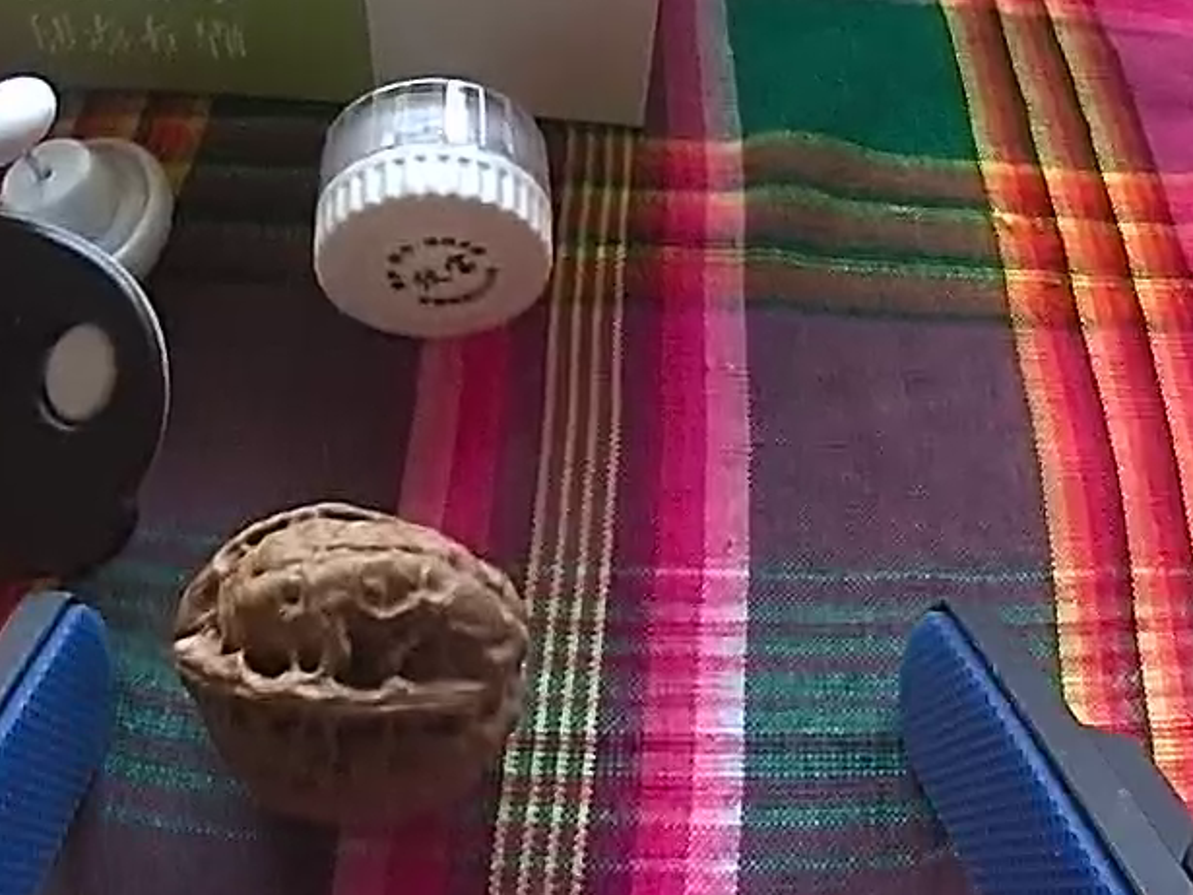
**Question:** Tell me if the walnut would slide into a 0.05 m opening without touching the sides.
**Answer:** Yes.

